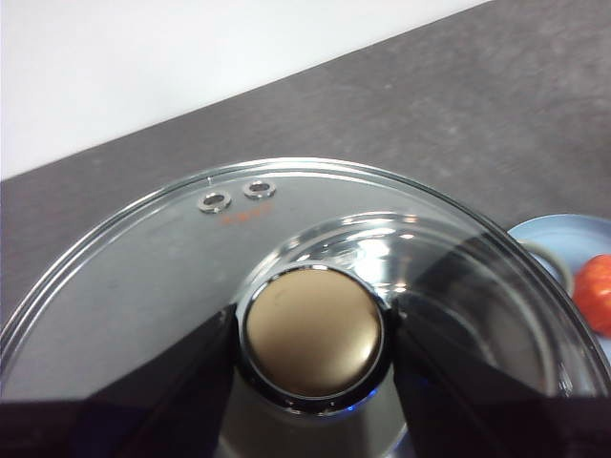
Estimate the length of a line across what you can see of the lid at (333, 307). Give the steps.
Real size ≈ 20.1 cm
Edges: (19, 307), (572, 307)
Apparent size = 572 − 19 = 553 px
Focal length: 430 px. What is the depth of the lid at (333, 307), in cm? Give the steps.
Depth = focal length × real size / apparent size = 430 × 20.1 / 553 = 15.6 cm
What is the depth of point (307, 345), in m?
0.11
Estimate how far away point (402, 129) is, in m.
0.66
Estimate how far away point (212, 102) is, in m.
0.75
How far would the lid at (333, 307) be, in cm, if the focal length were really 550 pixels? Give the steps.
Depth = focal length × real size / apparent size = 550 × 20.1 / 553 = 20.0 cm
